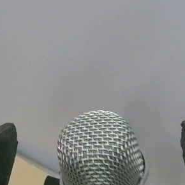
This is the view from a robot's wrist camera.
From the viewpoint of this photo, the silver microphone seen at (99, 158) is 12.8 centimeters away.
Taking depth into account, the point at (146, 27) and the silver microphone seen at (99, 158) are 15.7 centimeters apart.
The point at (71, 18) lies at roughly 29.0 centimeters from the camera.
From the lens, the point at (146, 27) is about 24.8 centimeters away.
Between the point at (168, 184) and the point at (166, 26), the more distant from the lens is the point at (168, 184).
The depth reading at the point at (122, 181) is 13.1 centimeters.
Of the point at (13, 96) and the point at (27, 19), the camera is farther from the point at (13, 96).
